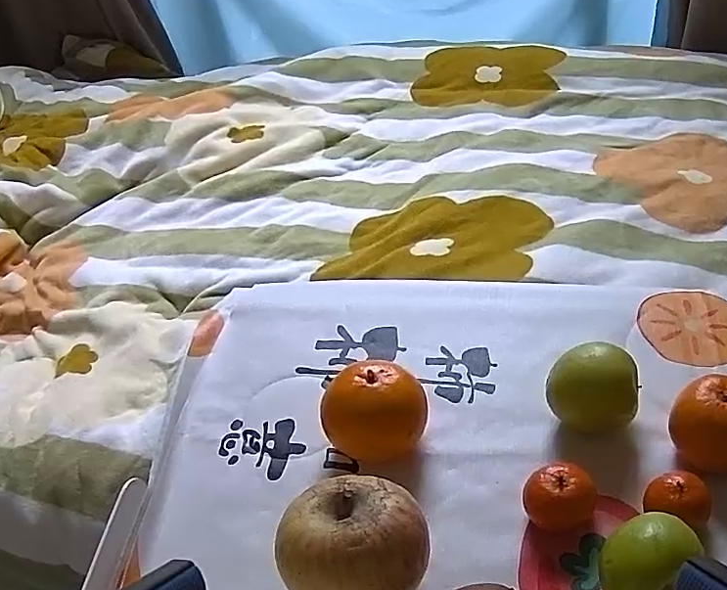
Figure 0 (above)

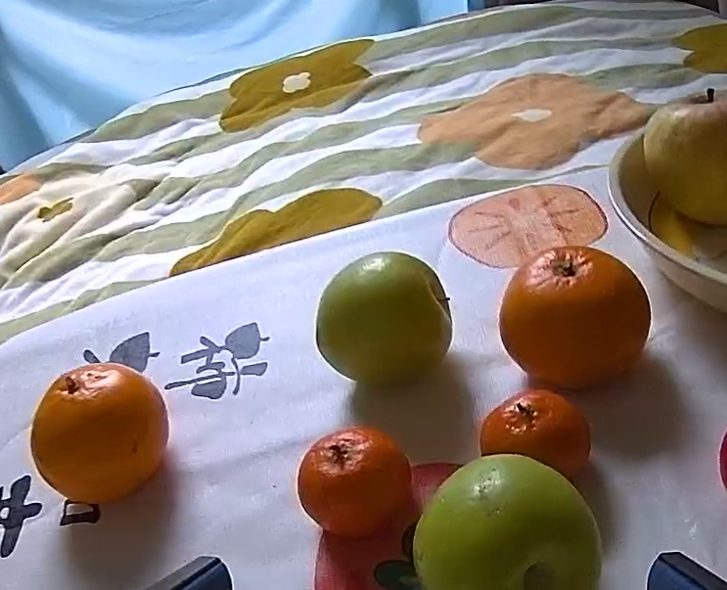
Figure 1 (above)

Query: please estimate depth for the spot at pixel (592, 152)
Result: 80.4 cm.
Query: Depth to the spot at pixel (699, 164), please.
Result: 29.5 cm.
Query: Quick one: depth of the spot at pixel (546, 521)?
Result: 17.7 cm.
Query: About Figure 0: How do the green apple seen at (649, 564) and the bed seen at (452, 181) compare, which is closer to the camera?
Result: The green apple.
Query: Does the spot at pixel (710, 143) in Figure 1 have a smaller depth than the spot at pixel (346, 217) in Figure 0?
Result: Yes.
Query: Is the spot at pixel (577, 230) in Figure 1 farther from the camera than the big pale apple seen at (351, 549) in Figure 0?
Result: Yes.
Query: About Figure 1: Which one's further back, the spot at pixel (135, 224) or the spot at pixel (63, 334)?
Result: The spot at pixel (135, 224).
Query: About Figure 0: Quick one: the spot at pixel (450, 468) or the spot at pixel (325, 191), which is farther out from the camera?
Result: The spot at pixel (325, 191).
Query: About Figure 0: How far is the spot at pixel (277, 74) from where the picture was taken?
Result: 135.9 cm.
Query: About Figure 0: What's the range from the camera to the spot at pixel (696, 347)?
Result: 45.3 cm.
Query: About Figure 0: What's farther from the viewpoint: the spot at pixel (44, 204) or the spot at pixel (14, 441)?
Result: The spot at pixel (44, 204).
